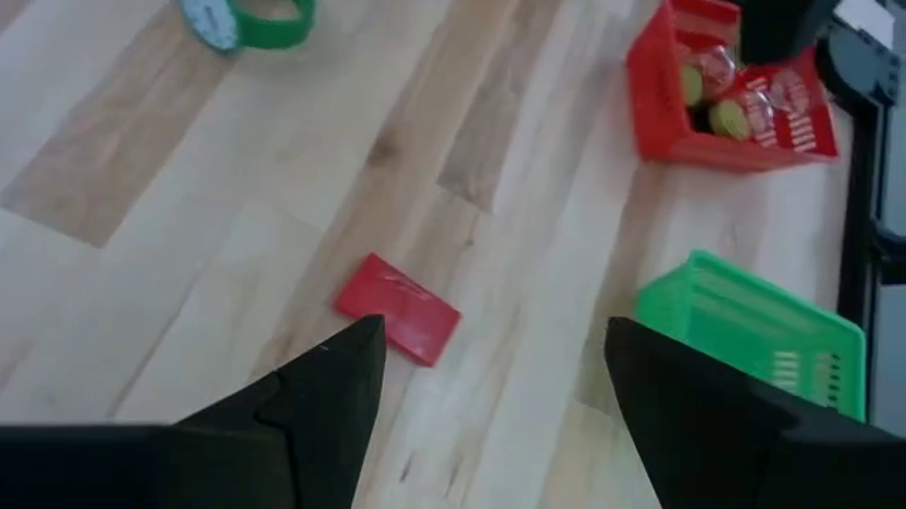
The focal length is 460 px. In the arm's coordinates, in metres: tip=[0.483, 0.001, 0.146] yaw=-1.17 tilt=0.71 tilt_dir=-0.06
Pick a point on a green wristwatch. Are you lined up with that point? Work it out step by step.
Green wristwatch: at (224, 26)
Going straight down, the gripper lands at: (371, 358)
Offset right in the image: about -0.091 m
Offset up in the image: about 0.168 m
Image right, in the arm's axes = (cos(yaw), sin(yaw)) = (cos(-1.17), sin(-1.17)) = (0.390, -0.921)
Image up, in the arm's axes = (-sin(yaw), cos(yaw)) = (0.921, 0.390)
Move = offset right * image right + offset up * image up = -0.091 * (0.390, -0.921) + 0.168 * (0.921, 0.390) = (0.119, 0.149) m
Goal = tip + move = (0.483, 0.001) + (0.119, 0.149) = (0.602, 0.150) m
Length of the move = sqrt(0.119^2 + 0.149^2) = 0.191 m
Lined up (within 0.02 m)? 0.191 >= 0.02, so no
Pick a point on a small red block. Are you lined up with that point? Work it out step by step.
Small red block: at (382, 291)
Going straight down, the gripper lands at: (371, 358)
Offset right in the image: about 0.001 m
Offset up in the image: about 0.034 m
Image right, in the arm's axes = (cos(yaw), sin(yaw)) = (cos(-1.17), sin(-1.17)) = (0.390, -0.921)
Image up, in the arm's axes = (-sin(yaw), cos(yaw)) = (0.921, 0.390)
Move = offset right * image right + offset up * image up = 0.001 * (0.390, -0.921) + 0.034 * (0.921, 0.390) = (0.032, 0.012) m
Goal = tip + move = (0.483, 0.001) + (0.032, 0.012) = (0.515, 0.013) m
Length of the move = sqrt(0.032^2 + 0.012^2) = 0.034 m
Lined up (within 0.02 m)? 0.034 >= 0.02, so no
